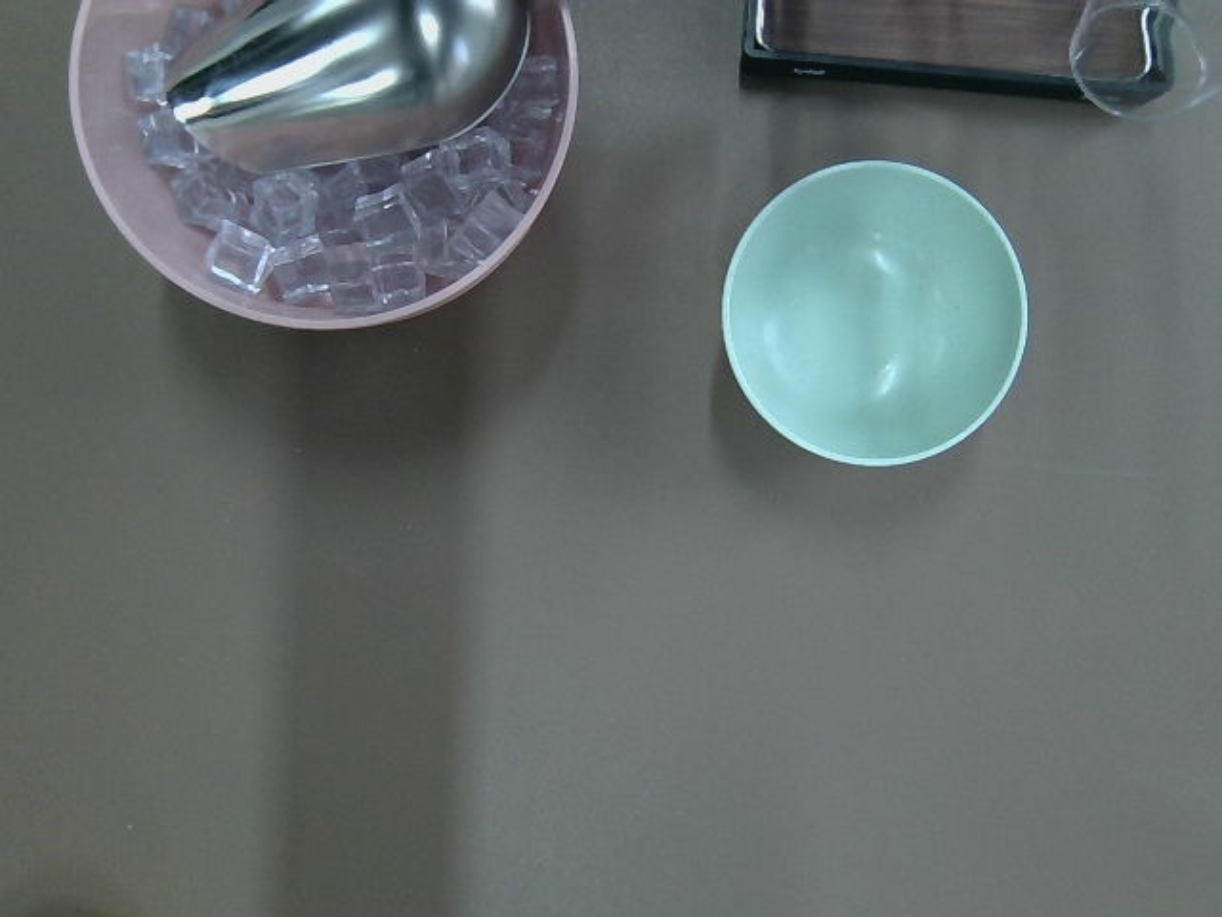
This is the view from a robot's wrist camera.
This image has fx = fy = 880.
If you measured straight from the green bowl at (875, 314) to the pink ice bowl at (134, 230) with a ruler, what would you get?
33.2 centimeters

